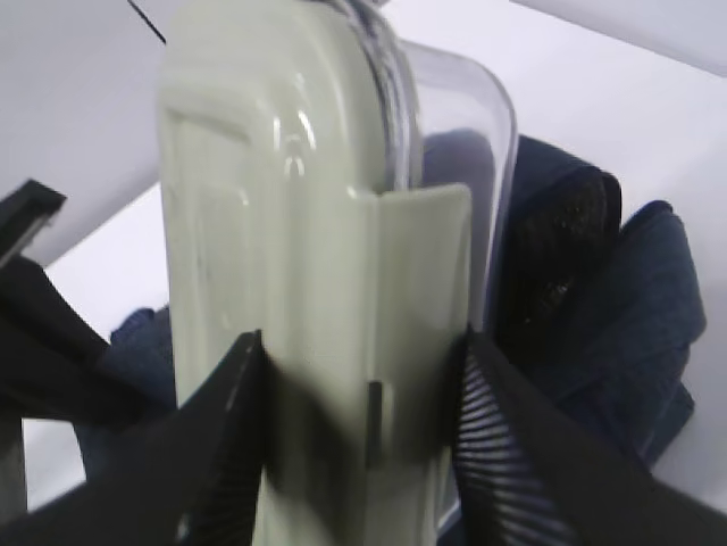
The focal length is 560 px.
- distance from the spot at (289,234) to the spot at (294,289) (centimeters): 1.0
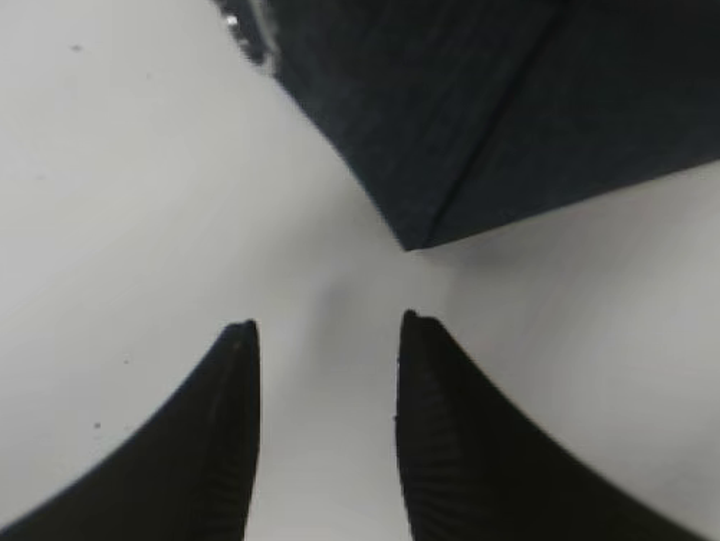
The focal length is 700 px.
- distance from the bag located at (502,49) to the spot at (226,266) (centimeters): 10.2
